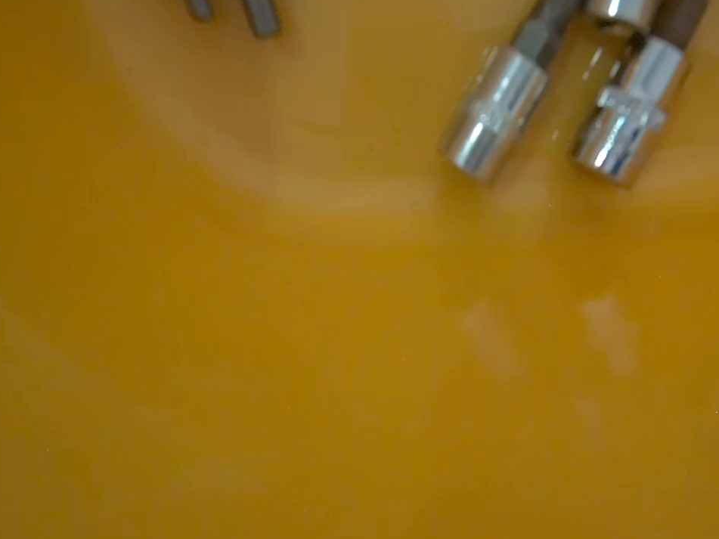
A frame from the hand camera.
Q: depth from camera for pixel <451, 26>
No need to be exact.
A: Pixel <451, 26> is at a depth of 8 cm.
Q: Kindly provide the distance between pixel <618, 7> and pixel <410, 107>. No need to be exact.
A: The actual distance between pixel <618, 7> and pixel <410, 107> is close to 3 cm.
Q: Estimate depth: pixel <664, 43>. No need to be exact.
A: The z-distance from the camera to pixel <664, 43> is 7 cm.
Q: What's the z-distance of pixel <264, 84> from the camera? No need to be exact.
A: As far as I can tell, pixel <264, 84> is 8 cm from the camera.
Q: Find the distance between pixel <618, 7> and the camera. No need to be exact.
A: In this image, the depth of pixel <618, 7> is roughly 7 cm.
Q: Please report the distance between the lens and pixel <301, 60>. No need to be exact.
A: The z-distance from the camera to pixel <301, 60> is 8 cm.
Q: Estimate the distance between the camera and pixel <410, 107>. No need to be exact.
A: Along the camera's viewing axis, pixel <410, 107> is 8 cm out.
